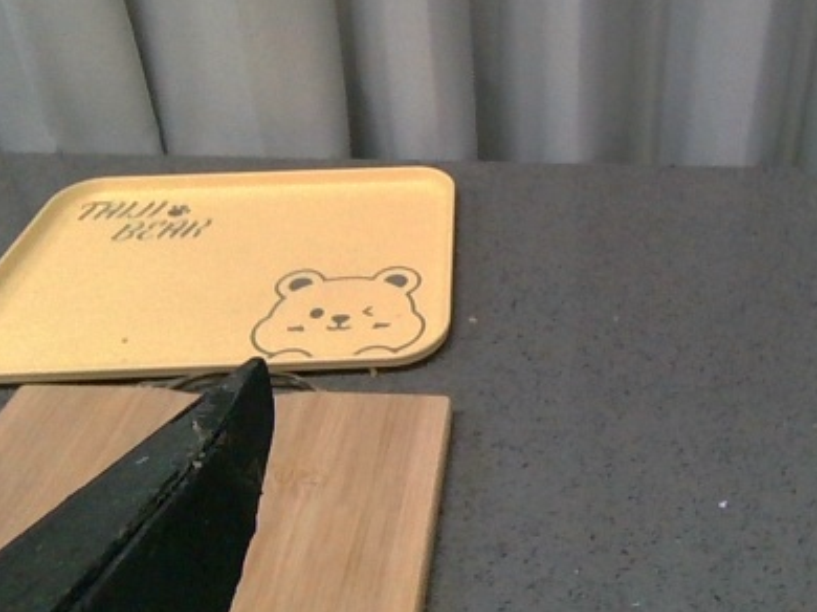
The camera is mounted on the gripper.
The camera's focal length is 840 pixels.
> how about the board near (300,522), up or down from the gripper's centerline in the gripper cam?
Down
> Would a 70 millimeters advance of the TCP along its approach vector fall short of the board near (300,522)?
Yes
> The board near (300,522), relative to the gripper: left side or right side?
Left
